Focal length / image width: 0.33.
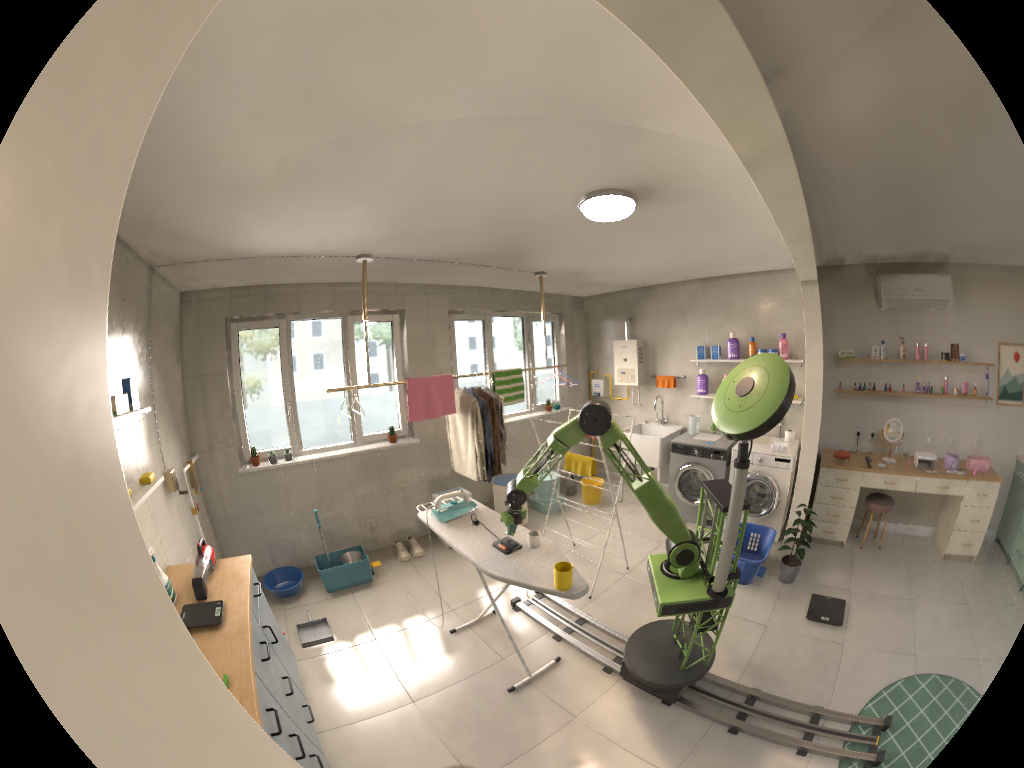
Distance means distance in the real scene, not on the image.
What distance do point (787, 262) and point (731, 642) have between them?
118.38 inches

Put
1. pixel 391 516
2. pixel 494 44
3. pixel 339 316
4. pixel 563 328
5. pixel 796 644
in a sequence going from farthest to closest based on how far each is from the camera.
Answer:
pixel 563 328, pixel 391 516, pixel 339 316, pixel 796 644, pixel 494 44

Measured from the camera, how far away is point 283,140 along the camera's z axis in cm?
69.7

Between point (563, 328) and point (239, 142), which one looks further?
point (563, 328)

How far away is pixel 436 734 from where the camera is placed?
3.279 ft

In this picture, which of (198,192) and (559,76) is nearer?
(559,76)

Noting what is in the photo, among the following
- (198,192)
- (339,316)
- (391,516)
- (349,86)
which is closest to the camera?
(349,86)

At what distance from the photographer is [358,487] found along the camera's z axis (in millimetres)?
2763

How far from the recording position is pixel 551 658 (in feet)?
5.088

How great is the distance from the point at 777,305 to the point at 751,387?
8.518 feet

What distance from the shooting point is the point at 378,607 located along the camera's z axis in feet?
6.607

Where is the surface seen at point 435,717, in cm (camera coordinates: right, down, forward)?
(-39.0, 170.1, 111.0)

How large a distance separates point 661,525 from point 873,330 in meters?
2.893

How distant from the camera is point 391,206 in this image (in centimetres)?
137.2

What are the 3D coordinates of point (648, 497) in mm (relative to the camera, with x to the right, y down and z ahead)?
(516, 429, 1170)

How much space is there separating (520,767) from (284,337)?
10.673ft

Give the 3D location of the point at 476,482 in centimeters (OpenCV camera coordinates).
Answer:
(-38.2, 106.1, 355.3)

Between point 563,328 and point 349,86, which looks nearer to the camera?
point 349,86

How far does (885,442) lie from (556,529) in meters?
3.430

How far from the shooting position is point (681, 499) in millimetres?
2949

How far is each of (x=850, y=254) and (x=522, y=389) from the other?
10.272ft

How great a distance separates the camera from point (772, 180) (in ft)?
2.046

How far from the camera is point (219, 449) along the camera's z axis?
6.537 ft
